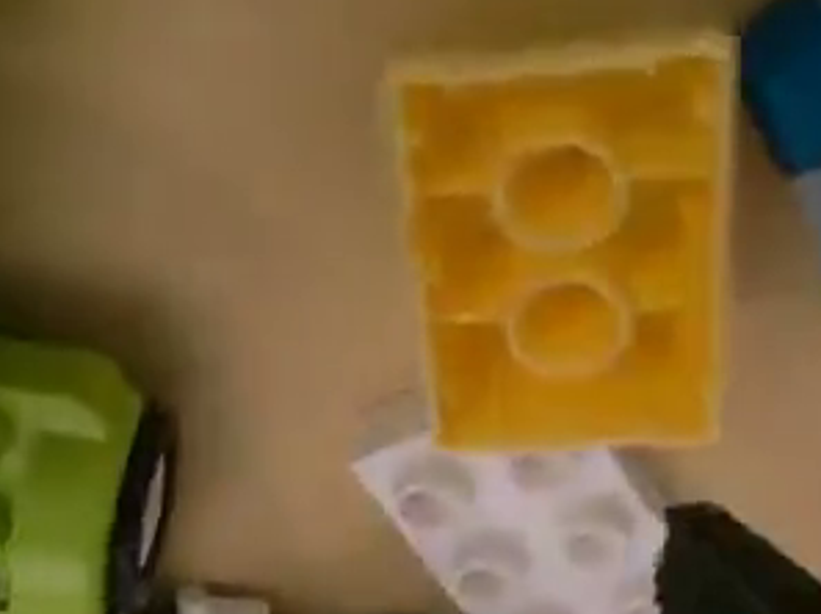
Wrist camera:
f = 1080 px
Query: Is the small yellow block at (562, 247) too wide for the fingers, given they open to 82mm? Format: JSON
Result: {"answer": false}
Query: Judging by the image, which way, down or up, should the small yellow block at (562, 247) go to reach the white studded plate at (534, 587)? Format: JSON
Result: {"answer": "down"}
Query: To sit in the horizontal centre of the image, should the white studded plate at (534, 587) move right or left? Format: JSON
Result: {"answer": "left"}
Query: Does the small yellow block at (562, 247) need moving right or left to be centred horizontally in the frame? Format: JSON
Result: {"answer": "left"}
